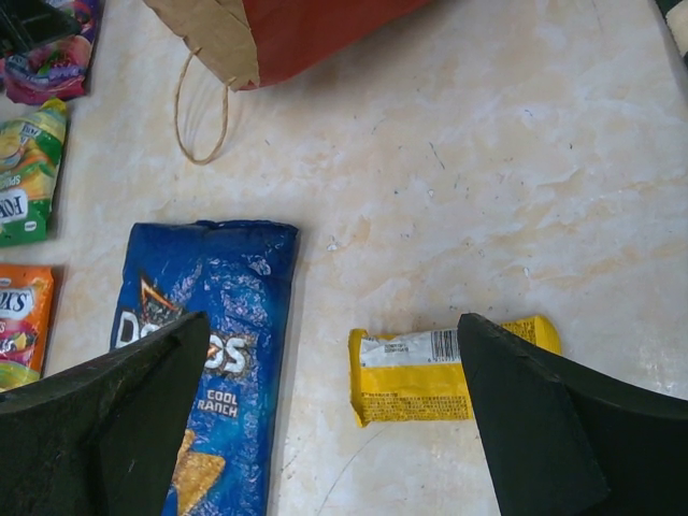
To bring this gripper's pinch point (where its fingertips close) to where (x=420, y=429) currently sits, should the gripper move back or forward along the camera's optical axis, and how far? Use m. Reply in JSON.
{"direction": "forward", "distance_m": 0.124}

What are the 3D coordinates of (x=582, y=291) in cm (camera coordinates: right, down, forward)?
(14.2, 1.8, 25.0)

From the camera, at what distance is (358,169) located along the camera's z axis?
12.88 inches

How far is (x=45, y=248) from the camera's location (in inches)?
18.64

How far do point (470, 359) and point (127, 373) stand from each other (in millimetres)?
100

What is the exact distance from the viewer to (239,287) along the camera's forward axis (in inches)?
12.31

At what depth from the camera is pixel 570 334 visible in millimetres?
248

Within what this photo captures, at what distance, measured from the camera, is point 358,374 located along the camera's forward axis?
275mm

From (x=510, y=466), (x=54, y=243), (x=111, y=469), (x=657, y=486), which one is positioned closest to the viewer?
(x=657, y=486)

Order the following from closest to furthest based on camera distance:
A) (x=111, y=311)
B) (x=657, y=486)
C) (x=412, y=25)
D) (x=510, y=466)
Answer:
(x=657, y=486)
(x=510, y=466)
(x=412, y=25)
(x=111, y=311)

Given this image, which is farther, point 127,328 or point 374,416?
point 127,328

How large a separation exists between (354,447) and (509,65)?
28.8cm

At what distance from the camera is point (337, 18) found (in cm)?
23.9

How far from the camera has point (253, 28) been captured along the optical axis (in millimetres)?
202

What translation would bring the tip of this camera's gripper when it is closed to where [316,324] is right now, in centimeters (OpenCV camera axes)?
(-1.7, 2.7, 16.9)

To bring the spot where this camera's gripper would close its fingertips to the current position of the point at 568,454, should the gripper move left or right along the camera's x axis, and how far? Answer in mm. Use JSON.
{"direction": "right", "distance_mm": 46}

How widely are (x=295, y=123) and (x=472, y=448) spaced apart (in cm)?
28.3

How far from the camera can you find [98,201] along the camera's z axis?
1.478 feet

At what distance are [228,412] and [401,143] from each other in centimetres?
23.7

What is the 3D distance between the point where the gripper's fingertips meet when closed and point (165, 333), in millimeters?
57

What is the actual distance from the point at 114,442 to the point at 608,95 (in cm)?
31.3

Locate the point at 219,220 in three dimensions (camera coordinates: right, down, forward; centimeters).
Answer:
(-11.1, -3.6, 37.5)

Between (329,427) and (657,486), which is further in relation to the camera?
(329,427)

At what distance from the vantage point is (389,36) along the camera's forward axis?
1.106 ft

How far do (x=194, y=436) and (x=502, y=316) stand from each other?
0.242 meters

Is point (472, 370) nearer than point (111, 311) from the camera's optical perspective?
Yes

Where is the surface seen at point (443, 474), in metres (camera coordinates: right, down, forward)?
(0.063, 0.134, 0.263)
